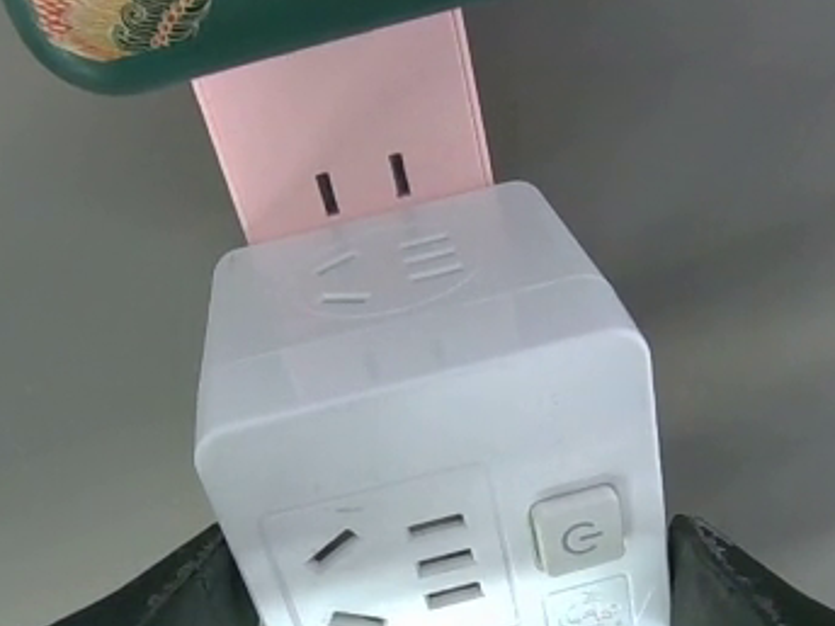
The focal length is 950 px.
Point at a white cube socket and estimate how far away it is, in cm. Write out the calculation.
Pixel: (428, 440)
Edge pixels: (215, 510), (653, 401)
Size in the image = √((653 − 215)² + (510 − 401)²) = 451 px
Real size ≈ 5.9 cm
Distance = focal length × real size / size in the image = 950 × 5.9 / 451 = 12.4 cm
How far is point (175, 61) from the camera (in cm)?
9.5
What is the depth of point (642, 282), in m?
0.215
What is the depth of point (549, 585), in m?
0.139
